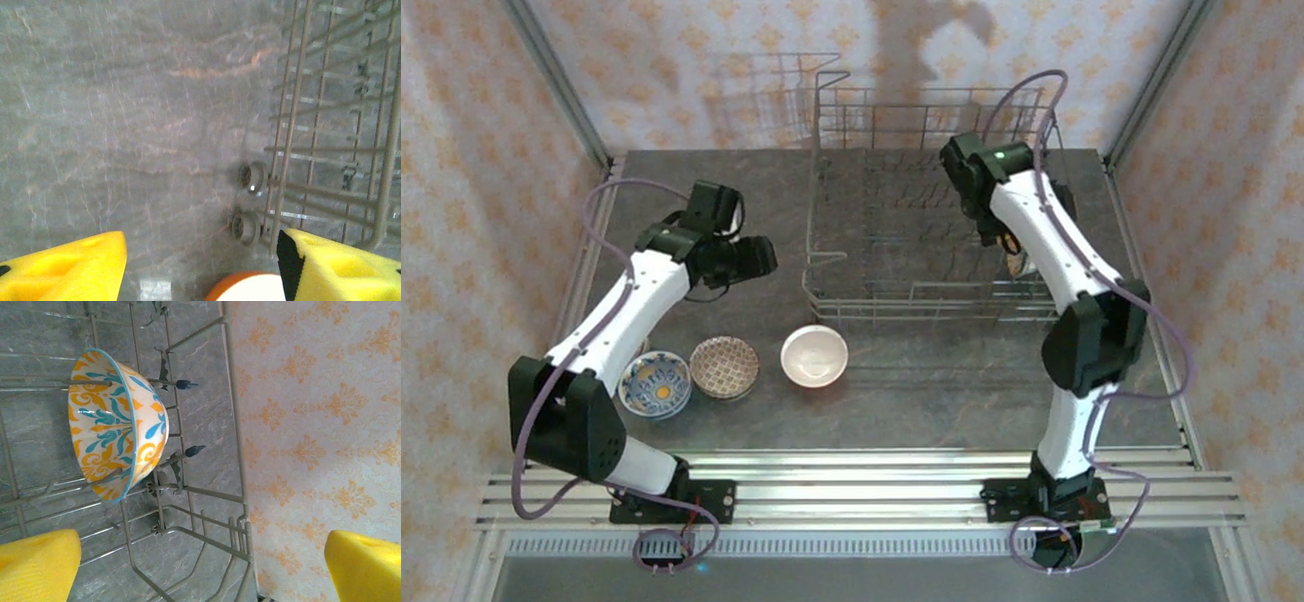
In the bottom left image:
Operator: How far does the orange-and-teal bowl @ (116, 423) lie from the point of view of this shot?
Robot: Approximately 250 millimeters
Operator: what sideways move puts the gripper in line with the orange-and-teal bowl @ (116, 423)?
Robot: Left 89 millimeters
